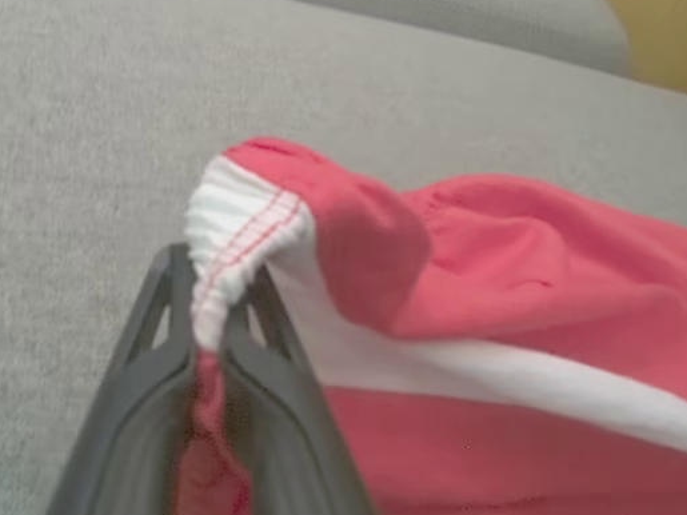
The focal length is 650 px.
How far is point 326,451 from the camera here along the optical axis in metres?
0.071

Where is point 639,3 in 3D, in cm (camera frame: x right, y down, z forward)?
(31.8, -27.8, 76.1)

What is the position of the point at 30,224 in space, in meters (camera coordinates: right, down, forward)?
(-0.086, -0.009, 0.168)

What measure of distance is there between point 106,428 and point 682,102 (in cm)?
52.0

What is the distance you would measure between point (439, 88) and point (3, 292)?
0.790ft

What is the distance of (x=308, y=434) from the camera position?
0.236ft

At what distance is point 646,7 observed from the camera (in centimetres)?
75.6

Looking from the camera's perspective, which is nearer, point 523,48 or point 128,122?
point 128,122

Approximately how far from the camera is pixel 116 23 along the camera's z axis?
25.8 cm

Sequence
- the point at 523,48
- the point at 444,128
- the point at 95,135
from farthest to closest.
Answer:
the point at 523,48, the point at 444,128, the point at 95,135

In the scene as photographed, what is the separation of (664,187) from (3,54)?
0.313m

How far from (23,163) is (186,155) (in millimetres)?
54

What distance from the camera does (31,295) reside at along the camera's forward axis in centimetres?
15.5

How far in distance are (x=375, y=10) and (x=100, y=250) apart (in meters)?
0.436

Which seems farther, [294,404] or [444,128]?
[444,128]

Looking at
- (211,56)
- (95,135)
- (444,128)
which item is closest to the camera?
(95,135)

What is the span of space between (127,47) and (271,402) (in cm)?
21.2

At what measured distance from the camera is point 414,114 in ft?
0.981

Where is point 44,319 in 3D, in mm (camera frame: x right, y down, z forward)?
(-74, 16, 153)

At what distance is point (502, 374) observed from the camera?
0.139 metres

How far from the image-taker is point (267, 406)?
75 millimetres

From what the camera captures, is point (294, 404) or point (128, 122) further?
point (128, 122)

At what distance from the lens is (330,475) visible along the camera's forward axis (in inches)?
2.70
